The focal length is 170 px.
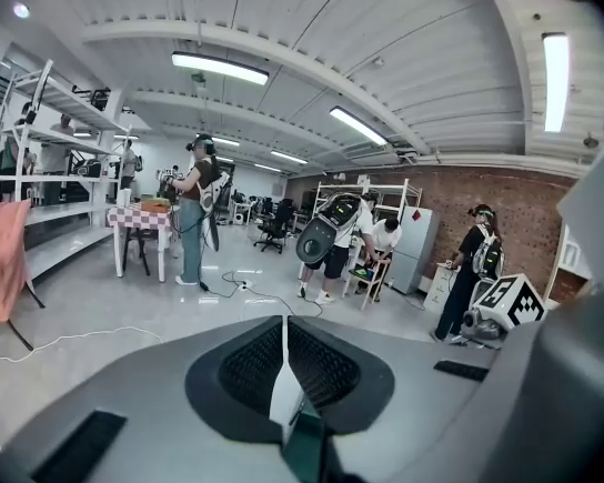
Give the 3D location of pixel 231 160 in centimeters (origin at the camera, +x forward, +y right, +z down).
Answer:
(447.0, -211.2, -246.6)

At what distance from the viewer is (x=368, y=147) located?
3.335m

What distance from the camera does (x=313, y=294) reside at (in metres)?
2.079

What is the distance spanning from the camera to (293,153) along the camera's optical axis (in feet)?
15.421

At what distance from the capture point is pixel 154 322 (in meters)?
0.959

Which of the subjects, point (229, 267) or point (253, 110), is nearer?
point (229, 267)

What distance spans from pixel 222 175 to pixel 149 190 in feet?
15.657

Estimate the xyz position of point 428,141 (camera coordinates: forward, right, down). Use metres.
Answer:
(2.519, 2.451, -1.862)

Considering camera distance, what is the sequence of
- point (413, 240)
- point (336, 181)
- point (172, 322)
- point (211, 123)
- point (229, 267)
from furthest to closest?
point (336, 181) → point (211, 123) → point (413, 240) → point (229, 267) → point (172, 322)

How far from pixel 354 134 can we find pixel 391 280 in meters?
3.041

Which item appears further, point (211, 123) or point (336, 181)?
point (336, 181)

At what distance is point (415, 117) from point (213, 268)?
3.788 metres

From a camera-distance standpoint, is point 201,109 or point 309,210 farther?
point 309,210

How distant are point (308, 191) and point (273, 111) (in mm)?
2597

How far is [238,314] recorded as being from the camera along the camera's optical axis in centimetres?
139.5

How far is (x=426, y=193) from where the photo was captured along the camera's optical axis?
9.384 ft

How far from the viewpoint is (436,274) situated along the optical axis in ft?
7.320

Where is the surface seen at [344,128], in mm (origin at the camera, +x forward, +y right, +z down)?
(3001, 920, -2316)

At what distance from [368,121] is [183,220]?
3287 millimetres

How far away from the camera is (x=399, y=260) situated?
273.9cm

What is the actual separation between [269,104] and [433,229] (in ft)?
12.107

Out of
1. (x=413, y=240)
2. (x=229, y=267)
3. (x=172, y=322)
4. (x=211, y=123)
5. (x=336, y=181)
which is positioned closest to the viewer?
(x=172, y=322)

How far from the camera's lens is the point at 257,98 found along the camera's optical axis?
2.320 metres
